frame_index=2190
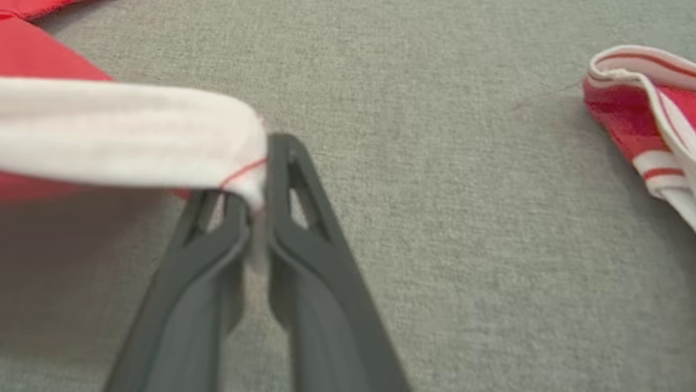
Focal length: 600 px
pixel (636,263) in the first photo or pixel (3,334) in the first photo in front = Pixel (3,334) in the first photo
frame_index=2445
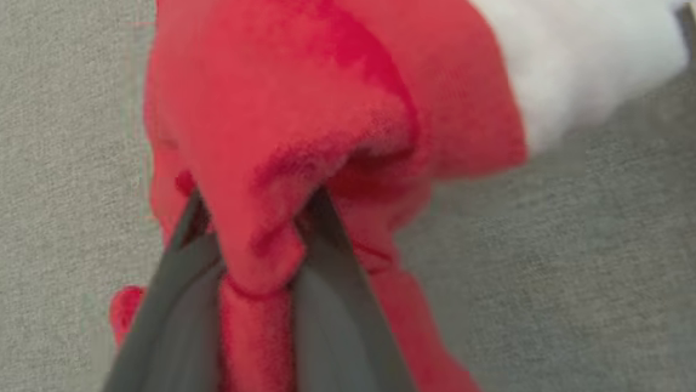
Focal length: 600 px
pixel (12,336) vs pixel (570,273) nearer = Pixel (570,273)
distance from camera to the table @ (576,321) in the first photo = 19.0 cm
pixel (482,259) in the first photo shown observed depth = 19.9 cm
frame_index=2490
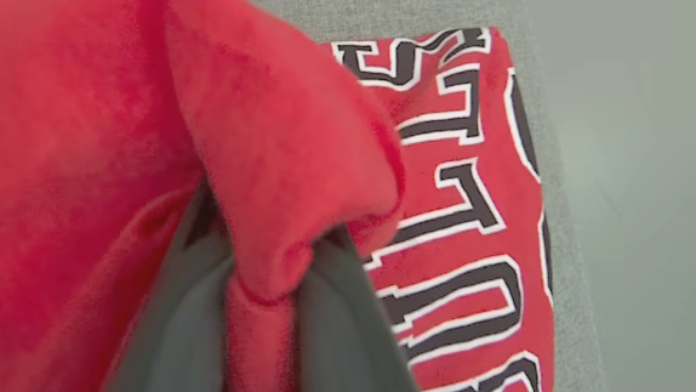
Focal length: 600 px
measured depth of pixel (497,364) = 22.1 cm
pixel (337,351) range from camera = 7.0 cm
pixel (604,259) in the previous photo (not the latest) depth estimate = 19.1 cm
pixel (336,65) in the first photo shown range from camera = 25.1 cm
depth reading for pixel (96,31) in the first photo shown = 25.2 cm
